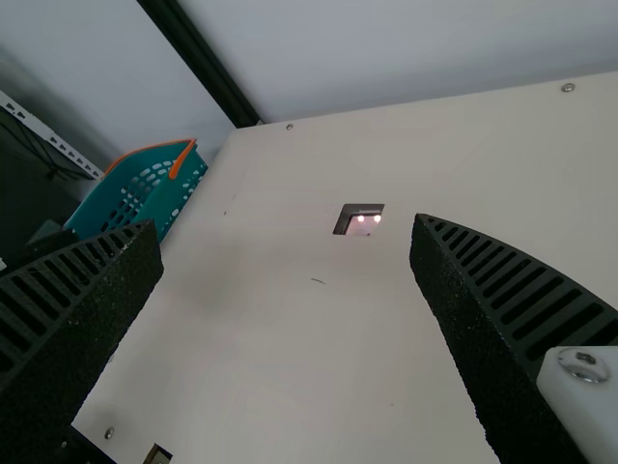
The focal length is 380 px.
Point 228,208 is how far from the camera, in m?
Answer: 0.662 m
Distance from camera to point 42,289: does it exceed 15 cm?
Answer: No
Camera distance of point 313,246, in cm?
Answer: 51.4 cm
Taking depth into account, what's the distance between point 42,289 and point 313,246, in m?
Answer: 0.438 m
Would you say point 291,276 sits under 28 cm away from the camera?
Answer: No
